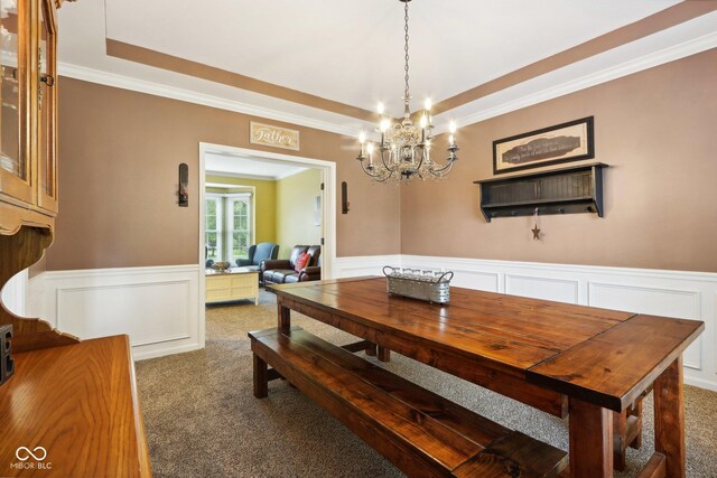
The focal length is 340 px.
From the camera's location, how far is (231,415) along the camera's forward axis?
7.03 feet

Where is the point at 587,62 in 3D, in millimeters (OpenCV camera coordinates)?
(1925, -1487, 2828)

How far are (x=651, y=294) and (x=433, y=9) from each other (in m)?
2.79

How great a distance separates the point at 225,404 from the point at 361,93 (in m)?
3.21

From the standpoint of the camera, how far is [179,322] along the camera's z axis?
3305 millimetres

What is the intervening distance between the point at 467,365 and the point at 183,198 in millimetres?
3080

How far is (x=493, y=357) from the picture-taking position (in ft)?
3.69

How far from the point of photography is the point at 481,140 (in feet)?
13.0

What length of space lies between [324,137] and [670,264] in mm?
3615

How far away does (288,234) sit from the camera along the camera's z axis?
8.07 m

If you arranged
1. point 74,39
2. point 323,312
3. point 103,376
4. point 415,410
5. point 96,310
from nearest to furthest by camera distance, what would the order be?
point 103,376, point 415,410, point 323,312, point 74,39, point 96,310

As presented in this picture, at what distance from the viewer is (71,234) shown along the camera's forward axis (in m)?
2.84

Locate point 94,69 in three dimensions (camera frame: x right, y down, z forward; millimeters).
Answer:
(-2254, -1445, 2875)

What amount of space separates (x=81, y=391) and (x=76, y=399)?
60 millimetres

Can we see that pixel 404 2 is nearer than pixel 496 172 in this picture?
Yes

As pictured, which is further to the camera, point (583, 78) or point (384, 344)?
point (583, 78)

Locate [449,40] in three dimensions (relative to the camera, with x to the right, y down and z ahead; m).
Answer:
(0.74, -1.61, 2.73)

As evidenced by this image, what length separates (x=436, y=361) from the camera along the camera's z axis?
1340 mm

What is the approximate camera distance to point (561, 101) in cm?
327

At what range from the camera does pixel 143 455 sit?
68cm

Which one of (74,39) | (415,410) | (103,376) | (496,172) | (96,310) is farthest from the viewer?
(496,172)

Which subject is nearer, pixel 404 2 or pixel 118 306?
pixel 404 2

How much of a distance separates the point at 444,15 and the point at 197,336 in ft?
11.6
